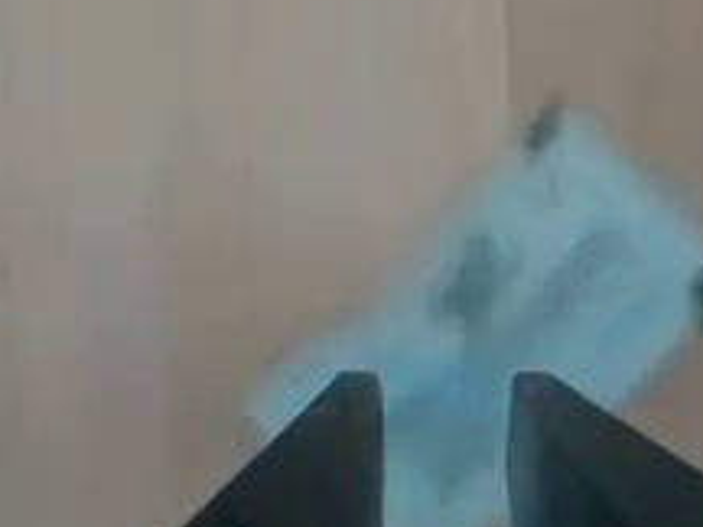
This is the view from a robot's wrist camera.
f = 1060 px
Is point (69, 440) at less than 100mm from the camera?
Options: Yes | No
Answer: No
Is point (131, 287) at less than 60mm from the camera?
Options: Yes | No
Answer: No
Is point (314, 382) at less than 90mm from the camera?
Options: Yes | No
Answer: No
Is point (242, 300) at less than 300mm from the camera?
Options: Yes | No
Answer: Yes
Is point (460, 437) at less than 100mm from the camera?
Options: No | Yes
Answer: No
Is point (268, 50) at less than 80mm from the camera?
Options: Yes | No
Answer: No
